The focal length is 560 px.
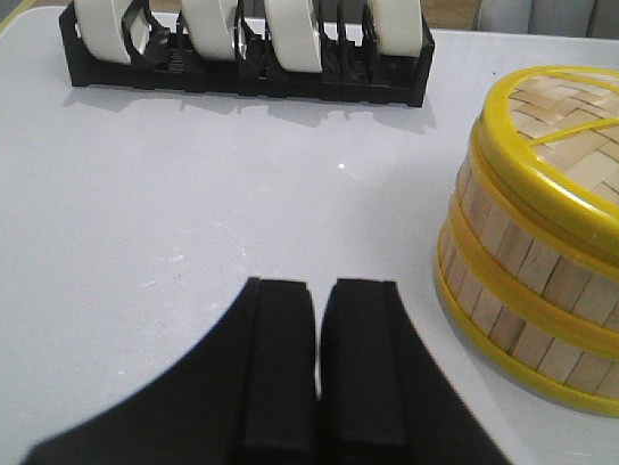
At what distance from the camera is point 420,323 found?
421 millimetres

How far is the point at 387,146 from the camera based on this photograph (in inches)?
23.21

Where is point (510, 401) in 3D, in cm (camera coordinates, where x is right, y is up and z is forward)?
(13.3, -11.2, 37.9)

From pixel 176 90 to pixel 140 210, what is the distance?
21.1 centimetres

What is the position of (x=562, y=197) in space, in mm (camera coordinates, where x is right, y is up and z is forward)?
(138, 19, 304)

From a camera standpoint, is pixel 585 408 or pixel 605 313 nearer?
pixel 605 313

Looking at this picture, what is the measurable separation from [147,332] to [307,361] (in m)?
0.330

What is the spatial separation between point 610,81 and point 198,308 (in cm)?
33.9

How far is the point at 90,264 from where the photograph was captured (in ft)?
1.438

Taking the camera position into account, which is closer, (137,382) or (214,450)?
(214,450)

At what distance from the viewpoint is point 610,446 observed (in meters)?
0.361

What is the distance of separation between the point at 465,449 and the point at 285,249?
39.4cm

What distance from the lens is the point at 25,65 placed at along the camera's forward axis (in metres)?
0.658

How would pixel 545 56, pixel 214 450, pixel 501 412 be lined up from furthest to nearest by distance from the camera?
1. pixel 545 56
2. pixel 501 412
3. pixel 214 450

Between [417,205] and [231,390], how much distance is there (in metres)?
0.456

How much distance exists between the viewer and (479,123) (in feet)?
1.226

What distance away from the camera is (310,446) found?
2.96 inches

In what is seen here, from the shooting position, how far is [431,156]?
1.907 ft

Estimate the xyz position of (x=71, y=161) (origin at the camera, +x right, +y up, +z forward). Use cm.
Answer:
(-22.5, 6.8, 53.1)

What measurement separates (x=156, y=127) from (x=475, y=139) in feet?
1.142

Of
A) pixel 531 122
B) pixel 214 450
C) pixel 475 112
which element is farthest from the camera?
pixel 475 112

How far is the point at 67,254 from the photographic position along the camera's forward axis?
0.445 meters

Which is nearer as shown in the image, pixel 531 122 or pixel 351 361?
pixel 351 361
